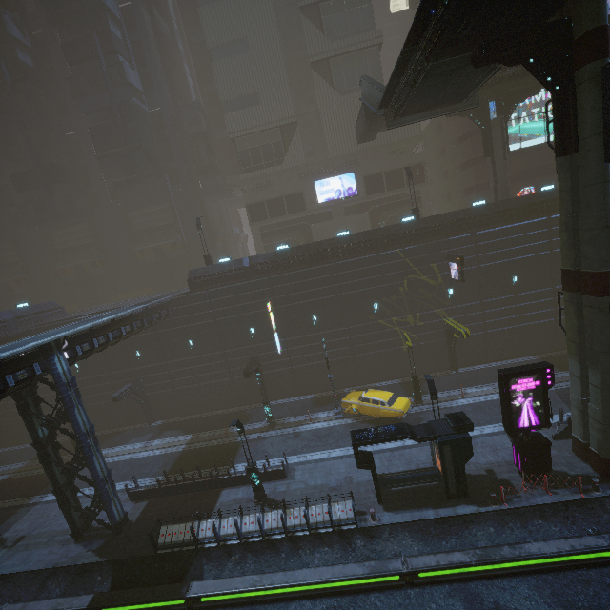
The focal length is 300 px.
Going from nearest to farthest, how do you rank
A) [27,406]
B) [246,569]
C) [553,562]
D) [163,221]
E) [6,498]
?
1. [553,562]
2. [246,569]
3. [27,406]
4. [6,498]
5. [163,221]

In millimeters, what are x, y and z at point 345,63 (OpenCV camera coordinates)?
(5010, -29880, 37719)

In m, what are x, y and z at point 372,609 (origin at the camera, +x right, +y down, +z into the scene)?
(2.77, 12.56, 12.58)

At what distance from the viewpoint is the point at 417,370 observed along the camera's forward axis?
1131 inches

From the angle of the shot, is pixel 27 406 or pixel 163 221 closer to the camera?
pixel 27 406

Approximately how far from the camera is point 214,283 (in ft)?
93.7

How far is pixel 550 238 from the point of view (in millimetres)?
25781

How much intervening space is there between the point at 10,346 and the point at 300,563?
1857 centimetres

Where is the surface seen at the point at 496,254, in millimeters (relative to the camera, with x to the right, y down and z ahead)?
(16340, -4278, 26078)

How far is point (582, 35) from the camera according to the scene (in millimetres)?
11336

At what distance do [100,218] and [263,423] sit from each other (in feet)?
121

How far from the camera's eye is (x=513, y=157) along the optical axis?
112ft

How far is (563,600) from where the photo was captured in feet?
37.8

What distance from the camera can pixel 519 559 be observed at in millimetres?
12555

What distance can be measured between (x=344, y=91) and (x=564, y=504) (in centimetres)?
4394

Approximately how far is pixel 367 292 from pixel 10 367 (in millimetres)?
23554

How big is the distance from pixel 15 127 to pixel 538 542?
200ft

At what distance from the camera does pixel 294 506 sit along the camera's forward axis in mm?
17094

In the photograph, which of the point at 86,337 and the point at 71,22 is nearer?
the point at 86,337

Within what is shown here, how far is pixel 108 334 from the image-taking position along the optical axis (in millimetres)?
19953

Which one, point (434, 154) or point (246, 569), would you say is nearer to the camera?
point (246, 569)

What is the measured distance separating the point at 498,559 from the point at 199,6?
5682 centimetres

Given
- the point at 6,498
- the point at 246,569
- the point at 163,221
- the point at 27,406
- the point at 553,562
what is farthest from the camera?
the point at 163,221
